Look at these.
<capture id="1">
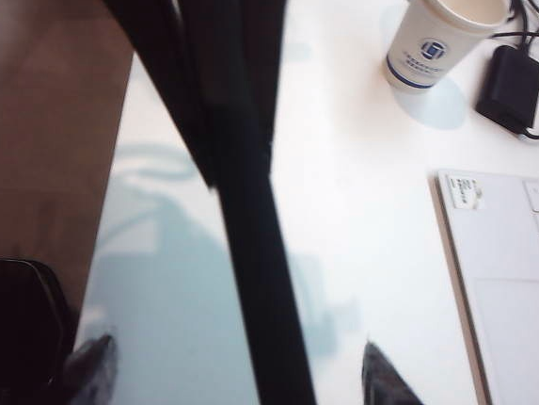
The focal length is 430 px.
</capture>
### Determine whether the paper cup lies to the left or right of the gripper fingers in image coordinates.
Right.

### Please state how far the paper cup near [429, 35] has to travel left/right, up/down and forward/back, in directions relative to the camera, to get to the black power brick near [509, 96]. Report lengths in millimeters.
Right by 96 millimetres, down by 37 millimetres, forward by 61 millimetres.

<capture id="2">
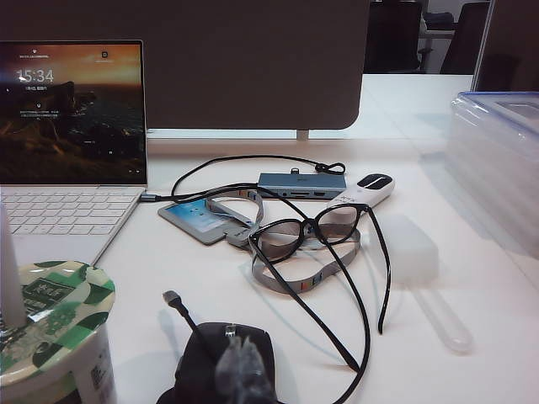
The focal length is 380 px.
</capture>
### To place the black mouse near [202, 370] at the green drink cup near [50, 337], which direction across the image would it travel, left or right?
Left.

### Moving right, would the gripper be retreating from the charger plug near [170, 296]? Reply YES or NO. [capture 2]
YES.

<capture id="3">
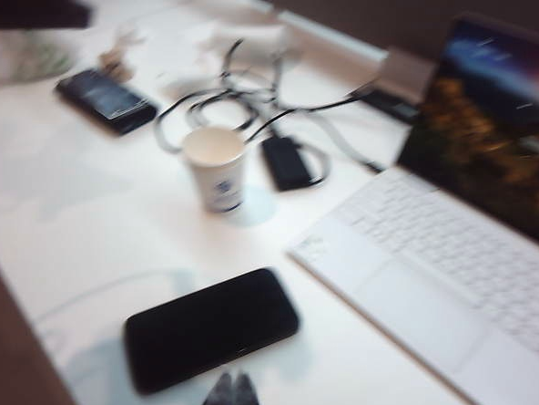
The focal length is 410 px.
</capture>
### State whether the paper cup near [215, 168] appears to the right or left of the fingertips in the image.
Left.

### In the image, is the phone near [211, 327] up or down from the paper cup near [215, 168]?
Down.

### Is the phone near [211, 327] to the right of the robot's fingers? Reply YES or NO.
NO.

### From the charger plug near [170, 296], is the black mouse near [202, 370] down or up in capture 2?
Down.

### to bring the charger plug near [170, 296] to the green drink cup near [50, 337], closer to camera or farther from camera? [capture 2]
Closer.

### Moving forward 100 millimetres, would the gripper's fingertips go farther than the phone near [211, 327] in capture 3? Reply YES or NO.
NO.

